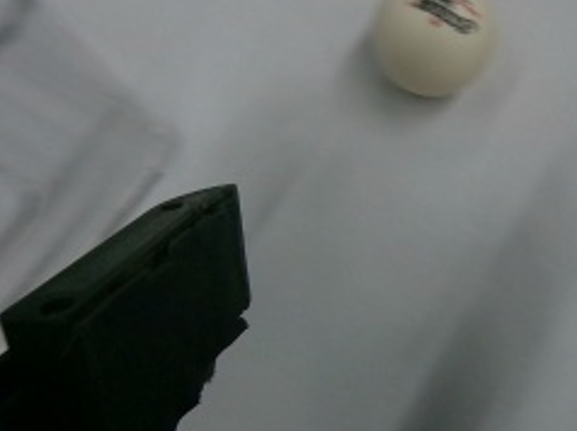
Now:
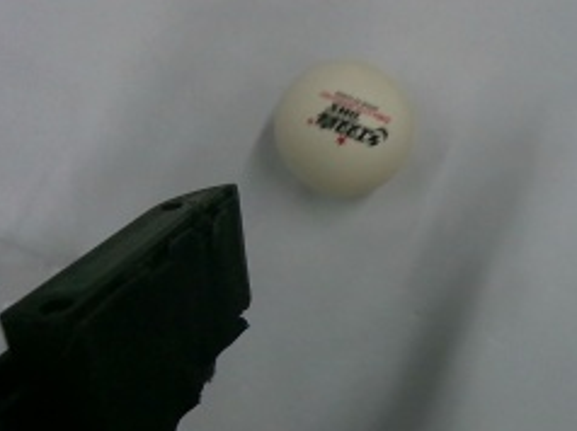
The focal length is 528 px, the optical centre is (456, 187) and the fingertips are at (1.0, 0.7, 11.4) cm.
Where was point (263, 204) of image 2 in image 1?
[348, 109]
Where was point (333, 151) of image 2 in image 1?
[427, 33]
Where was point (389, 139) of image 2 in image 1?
[478, 32]
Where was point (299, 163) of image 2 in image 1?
[391, 52]
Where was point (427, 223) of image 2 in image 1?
[494, 153]
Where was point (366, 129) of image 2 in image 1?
[459, 18]
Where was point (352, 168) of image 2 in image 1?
[441, 53]
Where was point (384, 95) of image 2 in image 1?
out of view
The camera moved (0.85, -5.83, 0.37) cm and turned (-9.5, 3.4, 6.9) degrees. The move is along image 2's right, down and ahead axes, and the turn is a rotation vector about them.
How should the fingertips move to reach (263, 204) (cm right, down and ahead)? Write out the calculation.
Same point in image 1: (348, 109)
Lens distortion: small
Corrected for the turn = (348, 109) rotated by (9.5, -3.4, -6.9) degrees = (296, 31)
Disparity in y = 31 - 204 = -173 px
Pixels from centre = 31 - 187 = -156 px
Depth = (focal length * move down - pixels from centre * move ahead) / disparity = (528 * (-5.83) - (-156) * 0.37) / (-173) = (-3078.24 - (-57.72)) / (-173) = -3020.52 / (-173) = 17.5 cm
Right of the camera = (x - centre x) * depth / focal length = (263 - 456) * 17.5 / 528 = -6.4 cm
Down from the camera = (y - centre y) * depth / focal length = (204 - 187) * 17.5 / 528 = 0.6 cm
Offset = (right, down, depth) - fingertips = (-6.4, 0.6, 17.5) - (1.0, 0.7, 11.4) = (-7.4, -0.1, 6.1) cm
Between the fingers? no
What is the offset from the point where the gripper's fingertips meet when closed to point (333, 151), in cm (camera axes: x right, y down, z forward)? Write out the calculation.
Same point in image 1: (427, 33)
Lens distortion: small
Corrected for the turn = (427, 33) rotated by (9.5, -3.4, -6.9) degrees = (367, -62)
Disparity in y = -62 - 151 = -213 px
Pixels from centre = -62 - 187 = -249 px
Depth = (focal length * move down - pixels from centre * move ahead) / disparity = (528 * (-5.83) - (-249) * 0.37) / (-213) = (-3078.24 - (-92.13)) / (-213) = -2986.11 / (-213) = 14.0 cm
Right of the camera = (x - centre x) * depth / focal length = (333 - 456) * 14.0 / 528 = -3.3 cm
Down from the camera = (y - centre y) * depth / focal length = (151 - 187) * 14.0 / 528 = -1.0 cm
Offset = (right, down, depth) - fingertips = (-3.3, -1.0, 14.0) - (1.0, 0.7, 11.4) = (-4.3, -1.7, 2.6) cm
Between the fingers? no
